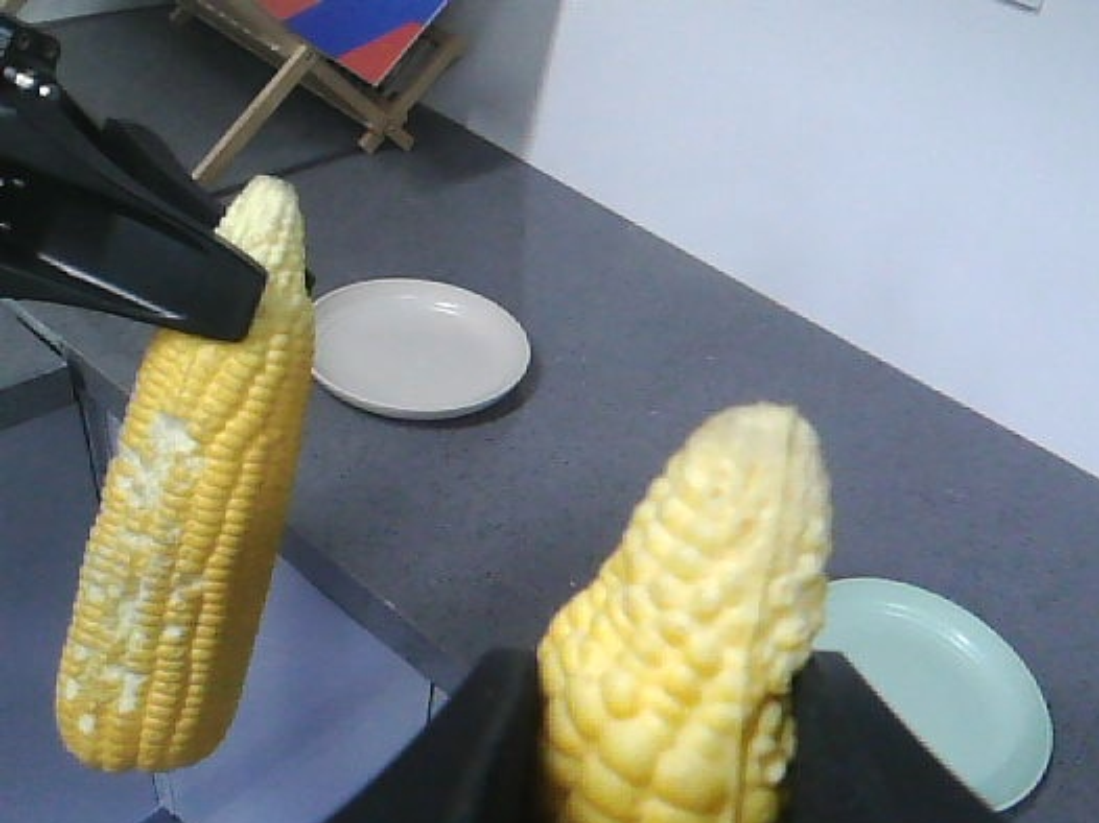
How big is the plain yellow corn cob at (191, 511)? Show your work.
True size ≈ 17.7 cm
Endpoints: (127, 768), (274, 180)
Apparent size = √((274 - 127)² + (768 - 180)²) = 606 px
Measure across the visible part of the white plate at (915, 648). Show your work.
True size ≈ 18.6 cm
Endpoints: (842, 581), (1046, 768)
Apparent size = √((1046 - 842)² + (768 - 581)²) = 277 px
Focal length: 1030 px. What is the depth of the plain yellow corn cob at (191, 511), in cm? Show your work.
Distance from the camera = focal length × true size / apparent size = 1030 × 17.7 / 606 = 30.1 cm
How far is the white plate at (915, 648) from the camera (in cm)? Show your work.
Distance from the camera = focal length × true size / apparent size = 1030 × 18.6 / 277 = 69.2 cm
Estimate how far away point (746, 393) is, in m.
0.966
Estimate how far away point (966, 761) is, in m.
0.689
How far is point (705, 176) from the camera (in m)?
1.106
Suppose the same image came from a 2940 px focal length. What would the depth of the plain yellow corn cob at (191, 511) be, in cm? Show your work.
Distance from the camera = focal length × true size / apparent size = 2940 × 17.7 / 606 = 85.9 cm
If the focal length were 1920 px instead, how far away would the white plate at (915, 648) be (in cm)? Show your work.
Distance from the camera = focal length × true size / apparent size = 1920 × 18.6 / 277 = 128.9 cm
